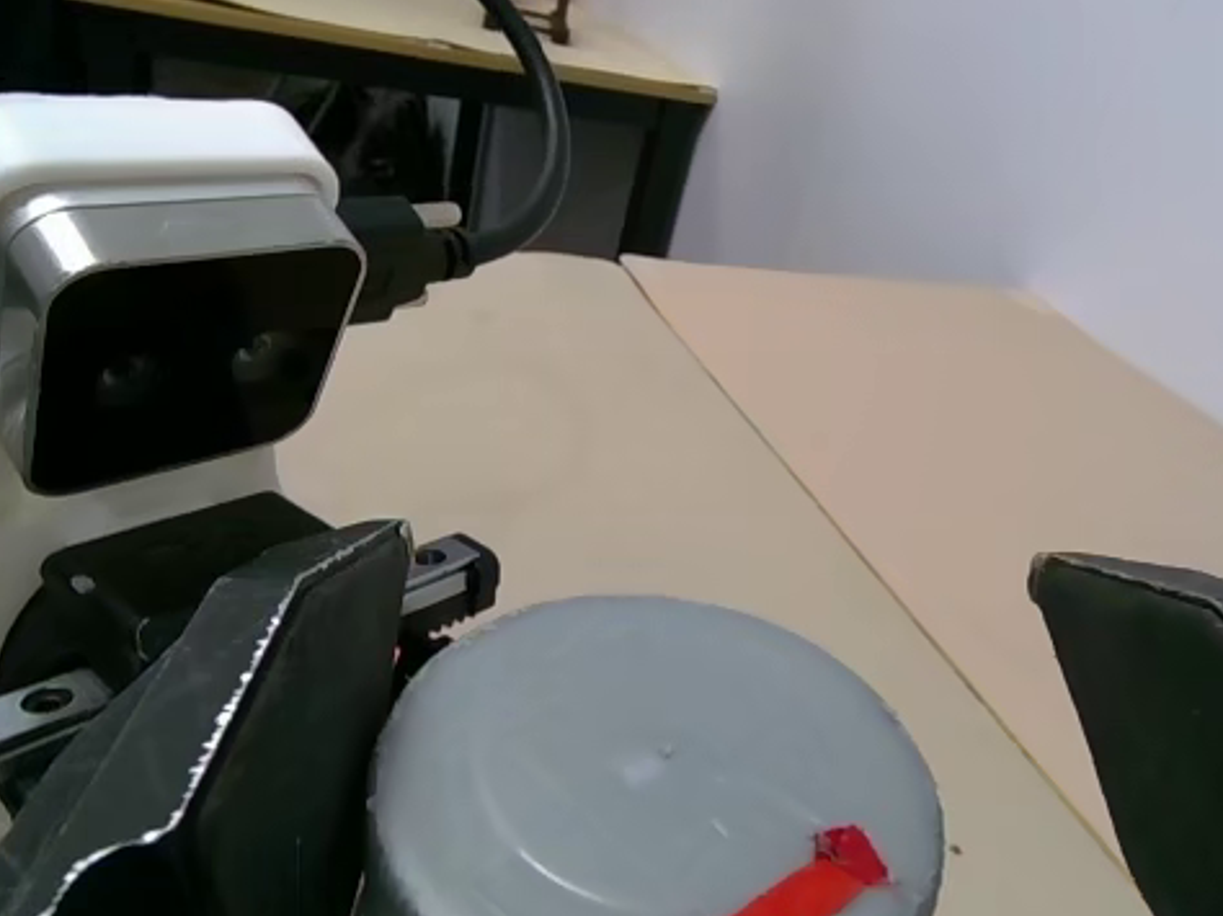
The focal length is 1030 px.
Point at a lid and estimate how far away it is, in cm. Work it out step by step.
Location: (654, 821)
Edge pixels: (374, 761), (942, 854)
Size in the image = √((942 − 374)² + (854 − 761)²) = 576 px
Actual size ≈ 4.3 cm
Distance from the camera = focal length × actual size ÷ size in the image = 1030 × 4.3 ÷ 576 = 7.7 cm
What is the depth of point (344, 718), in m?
0.076
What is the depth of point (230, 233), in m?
0.121
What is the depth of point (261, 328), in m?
0.132
